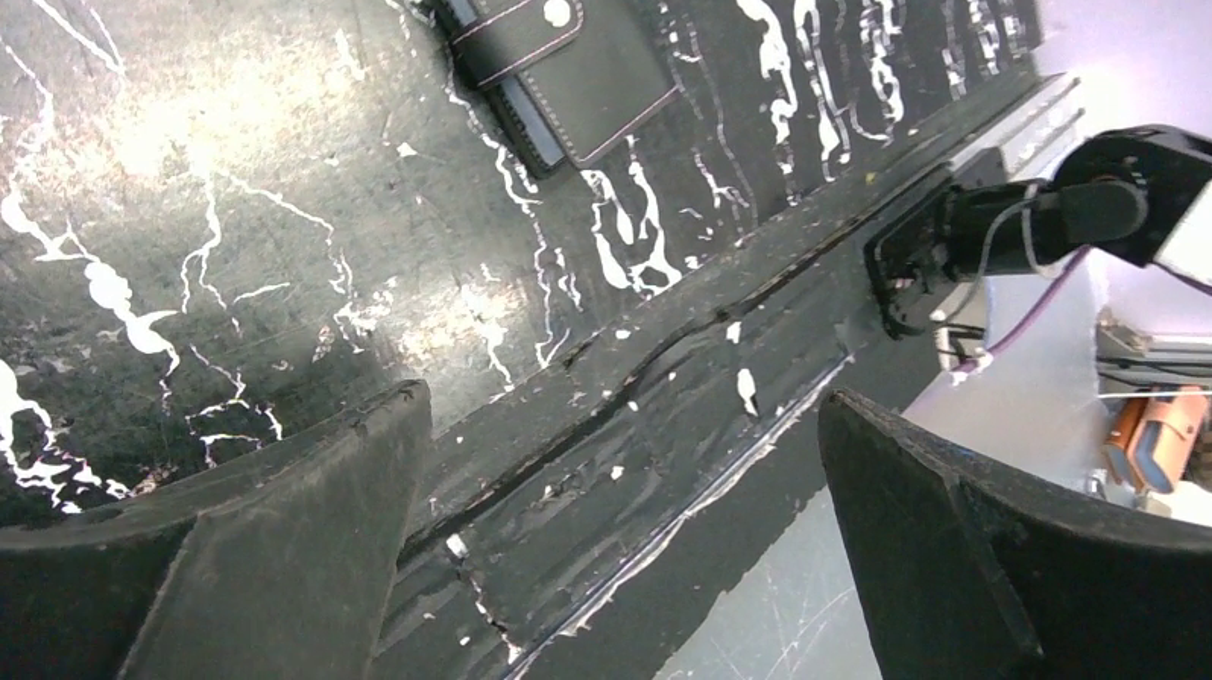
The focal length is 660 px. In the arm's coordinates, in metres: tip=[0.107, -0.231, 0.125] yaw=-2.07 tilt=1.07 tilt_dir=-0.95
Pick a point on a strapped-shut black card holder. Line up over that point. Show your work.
Strapped-shut black card holder: at (547, 35)
Where the gripper would land: (429, 377)
Offset right in the picture ~ 0.028 m
Offset up in the picture ~ 0.122 m
Picture right, in the arm's axes = (cos(yaw), sin(yaw)) = (cos(-2.07), sin(-2.07)) = (-0.479, -0.878)
Picture up, in the arm's axes = (-sin(yaw), cos(yaw)) = (0.878, -0.479)
Move = offset right * picture right + offset up * picture up = 0.028 * (-0.479, -0.878) + 0.122 * (0.878, -0.479) = (0.094, -0.083) m
Goal = tip + move = (0.107, -0.231) + (0.094, -0.083) = (0.201, -0.314) m
Distance to move = sqrt(0.094**2 + (-0.083)**2) = 0.125 m
Already lined up (within 0.02 m)? 0.125 >= 0.02, so no
